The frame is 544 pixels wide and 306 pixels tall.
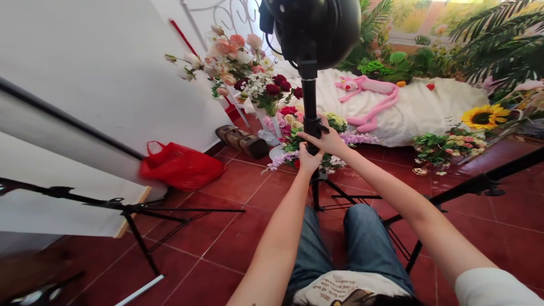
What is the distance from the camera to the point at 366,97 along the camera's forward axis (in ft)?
4.83

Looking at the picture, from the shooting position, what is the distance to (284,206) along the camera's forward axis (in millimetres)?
321

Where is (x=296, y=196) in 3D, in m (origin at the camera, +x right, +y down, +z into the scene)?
(0.048, 0.121, 0.346)

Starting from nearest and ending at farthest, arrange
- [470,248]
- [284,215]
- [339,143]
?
[470,248], [284,215], [339,143]

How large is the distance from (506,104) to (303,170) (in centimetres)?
171.9

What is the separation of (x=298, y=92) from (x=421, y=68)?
174.2 centimetres

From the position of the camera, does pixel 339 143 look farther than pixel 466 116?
No

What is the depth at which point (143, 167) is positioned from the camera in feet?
4.75

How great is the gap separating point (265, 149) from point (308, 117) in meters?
1.33

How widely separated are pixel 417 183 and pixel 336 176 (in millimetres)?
752

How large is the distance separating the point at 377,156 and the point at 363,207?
1097mm

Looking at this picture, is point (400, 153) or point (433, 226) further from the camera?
point (400, 153)

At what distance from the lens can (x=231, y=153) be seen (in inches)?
80.17

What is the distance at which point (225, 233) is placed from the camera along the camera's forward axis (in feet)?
4.17

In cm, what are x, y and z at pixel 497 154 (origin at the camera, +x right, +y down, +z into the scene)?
(269.3, -0.9, 130.8)

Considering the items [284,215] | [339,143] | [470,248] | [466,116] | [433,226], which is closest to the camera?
[470,248]

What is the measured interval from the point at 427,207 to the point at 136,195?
1.39 meters

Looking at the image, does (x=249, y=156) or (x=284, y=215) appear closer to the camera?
(x=284, y=215)

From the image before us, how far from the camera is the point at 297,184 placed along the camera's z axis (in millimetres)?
380

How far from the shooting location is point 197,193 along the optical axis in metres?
1.65

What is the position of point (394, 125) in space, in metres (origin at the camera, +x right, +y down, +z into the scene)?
(1.001, -0.327, 1.203)

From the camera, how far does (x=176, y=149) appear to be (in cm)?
149.6

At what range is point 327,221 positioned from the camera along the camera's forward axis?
1.15 metres
